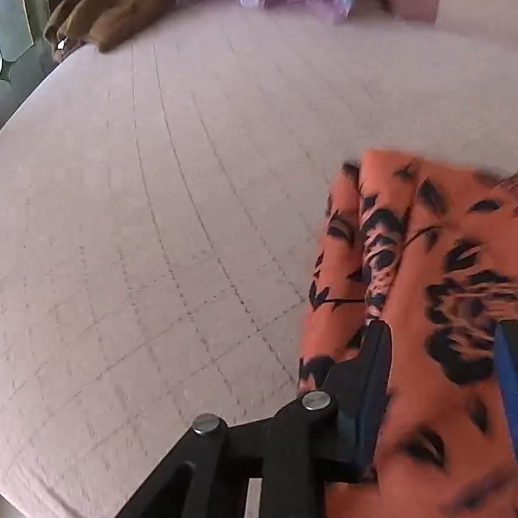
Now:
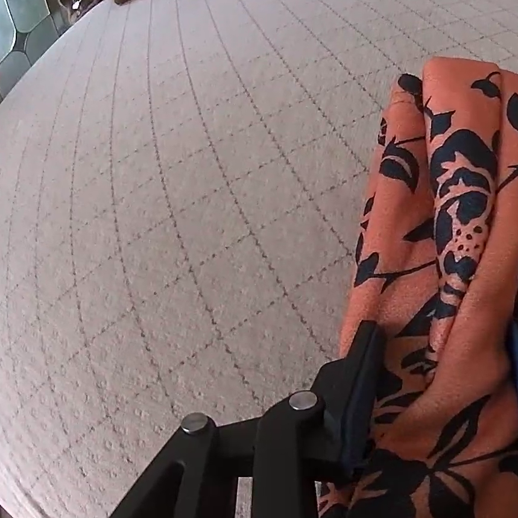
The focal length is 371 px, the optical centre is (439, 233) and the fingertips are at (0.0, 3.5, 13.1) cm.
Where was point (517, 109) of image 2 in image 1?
[425, 192]
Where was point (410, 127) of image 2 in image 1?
[350, 201]
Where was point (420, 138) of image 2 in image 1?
[355, 211]
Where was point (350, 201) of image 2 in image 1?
[304, 260]
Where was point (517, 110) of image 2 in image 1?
[426, 193]
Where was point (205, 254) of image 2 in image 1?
[199, 301]
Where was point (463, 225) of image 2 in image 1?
[378, 272]
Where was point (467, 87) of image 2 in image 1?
[390, 175]
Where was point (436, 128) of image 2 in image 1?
[365, 206]
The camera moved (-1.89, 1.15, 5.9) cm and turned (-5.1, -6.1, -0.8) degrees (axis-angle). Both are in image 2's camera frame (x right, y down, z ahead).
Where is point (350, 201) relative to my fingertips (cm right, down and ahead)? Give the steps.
Same point in image 1: (304, 260)
Lens distortion: too large to triangulate
Depth by eye ≈ 16.5 cm
Right of the camera = (x − centre x) × depth ÷ focal length = (350 − 439) × 16.5 ÷ 371 = -4.0 cm
Down from the camera = (y − centre y) × depth ÷ focal length = (201 − 233) × 16.5 ÷ 371 = -1.4 cm
Offset = (right, down, depth) − fingertips = (-4.0, -1.4, 16.5) − (0.0, 3.5, 13.1) = (-4.0, -4.9, 3.4) cm
If I closed now, would that point be between the fingertips? no
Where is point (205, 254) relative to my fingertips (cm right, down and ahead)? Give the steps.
Same point in image 1: (199, 301)
Lens distortion: too large to triangulate
Depth by eye ≈ 13.7 cm
Right of the camera ≈ -10.1 cm
Down from the camera ≈ 0.9 cm
Offset = (right, down, depth) − fingertips = (-10.1, 0.9, 13.7) − (0.0, 3.5, 13.1) = (-10.1, -2.6, 0.6) cm
If I closed now, would that point be between the fingertips? no
